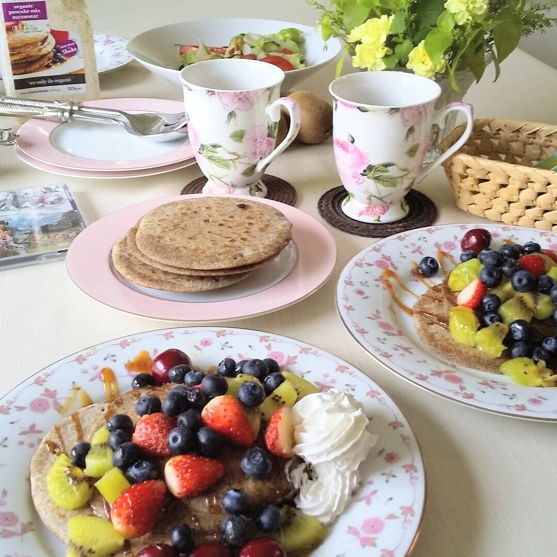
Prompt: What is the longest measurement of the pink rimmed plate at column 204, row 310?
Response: Around 202 millimeters, longest side.

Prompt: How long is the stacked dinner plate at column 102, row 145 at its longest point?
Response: Approximately 170 millimeters.

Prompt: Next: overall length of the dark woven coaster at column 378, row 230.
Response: Best guess, 104 millimeters.

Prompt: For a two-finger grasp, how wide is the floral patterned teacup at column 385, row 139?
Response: 105 millimeters

